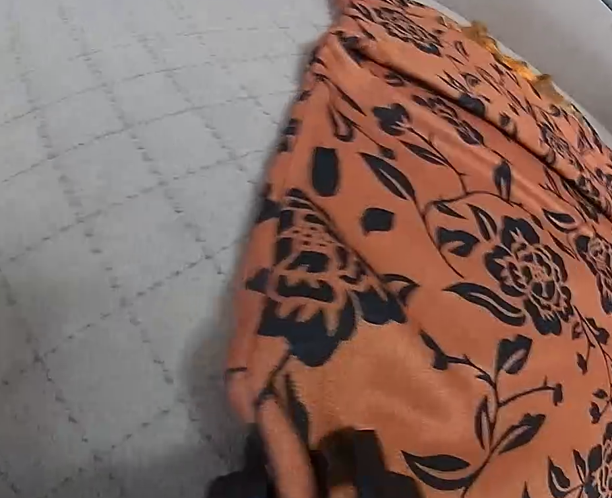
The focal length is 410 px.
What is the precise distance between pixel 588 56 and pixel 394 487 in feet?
2.582

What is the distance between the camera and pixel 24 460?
9.0 centimetres

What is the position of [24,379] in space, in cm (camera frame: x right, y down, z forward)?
(-9.3, 3.7, 10.2)

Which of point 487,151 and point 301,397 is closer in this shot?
point 301,397

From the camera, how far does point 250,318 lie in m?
0.128

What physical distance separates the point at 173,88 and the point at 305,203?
9.5 cm

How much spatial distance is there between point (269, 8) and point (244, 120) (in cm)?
14.4

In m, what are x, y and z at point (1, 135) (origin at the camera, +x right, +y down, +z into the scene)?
(-0.138, -0.061, 0.142)

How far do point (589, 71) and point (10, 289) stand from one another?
2.723ft

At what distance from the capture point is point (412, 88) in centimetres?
26.4

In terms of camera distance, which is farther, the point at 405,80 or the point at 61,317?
the point at 405,80

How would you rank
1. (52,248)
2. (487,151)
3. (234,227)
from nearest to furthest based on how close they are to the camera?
(52,248) < (234,227) < (487,151)

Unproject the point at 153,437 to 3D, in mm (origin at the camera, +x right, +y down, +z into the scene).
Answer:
(-49, 57, 110)

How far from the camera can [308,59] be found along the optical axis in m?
0.244

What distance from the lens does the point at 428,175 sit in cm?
21.4

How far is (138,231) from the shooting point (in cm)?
14.4

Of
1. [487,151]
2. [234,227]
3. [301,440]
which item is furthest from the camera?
[487,151]

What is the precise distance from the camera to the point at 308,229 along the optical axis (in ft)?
0.522

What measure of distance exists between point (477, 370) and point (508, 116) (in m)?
0.225

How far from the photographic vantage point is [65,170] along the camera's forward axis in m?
0.145

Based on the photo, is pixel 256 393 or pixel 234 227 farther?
pixel 234 227

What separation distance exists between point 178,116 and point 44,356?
4.84 inches

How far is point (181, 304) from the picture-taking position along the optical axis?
0.136 meters
